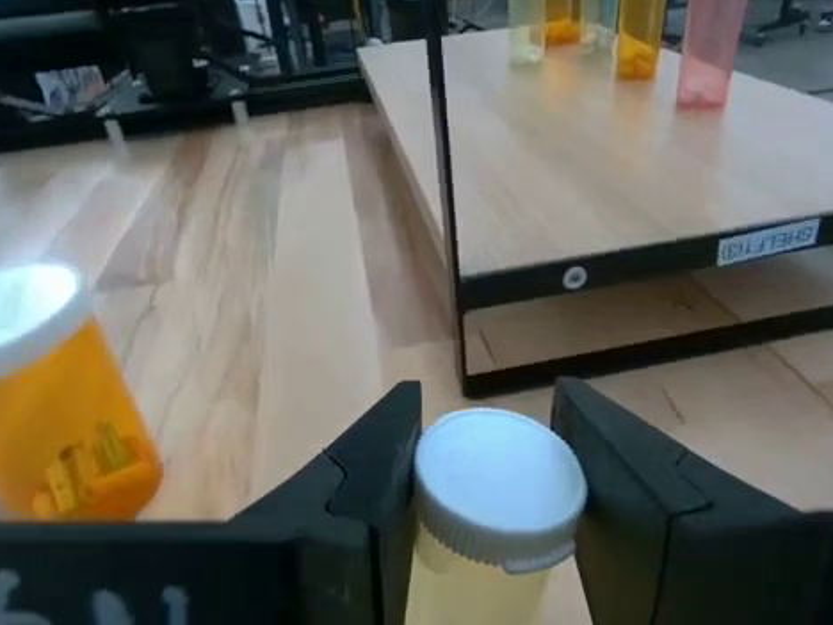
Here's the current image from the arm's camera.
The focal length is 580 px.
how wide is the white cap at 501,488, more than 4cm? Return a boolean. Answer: false
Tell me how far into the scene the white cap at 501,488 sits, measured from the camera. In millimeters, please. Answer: 82
